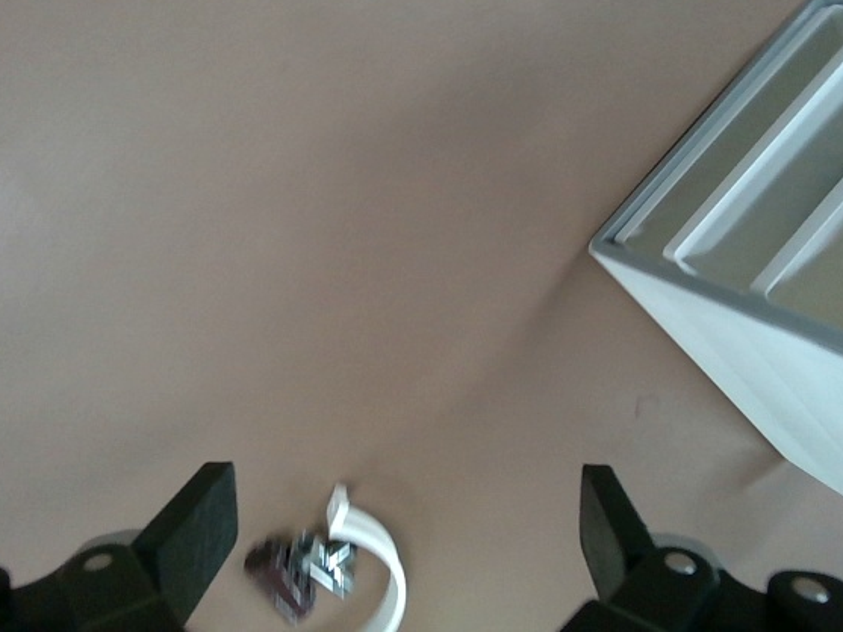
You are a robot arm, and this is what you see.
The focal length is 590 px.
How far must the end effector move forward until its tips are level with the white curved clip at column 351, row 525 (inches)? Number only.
10.6

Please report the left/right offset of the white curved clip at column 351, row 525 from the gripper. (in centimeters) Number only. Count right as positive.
-6.1

